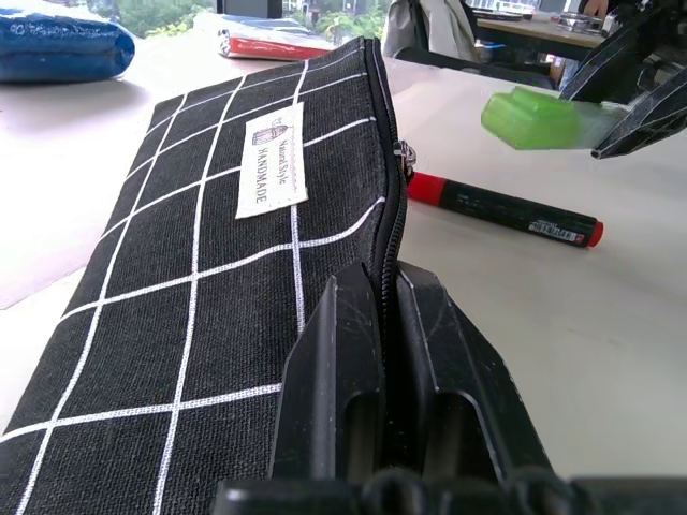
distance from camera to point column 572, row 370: 16.8 cm
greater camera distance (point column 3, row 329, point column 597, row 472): point column 3, row 329
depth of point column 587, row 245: 23.8 cm
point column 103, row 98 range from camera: 38.0 cm
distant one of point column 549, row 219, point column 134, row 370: point column 549, row 219
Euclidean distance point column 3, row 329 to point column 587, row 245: 28.1 cm
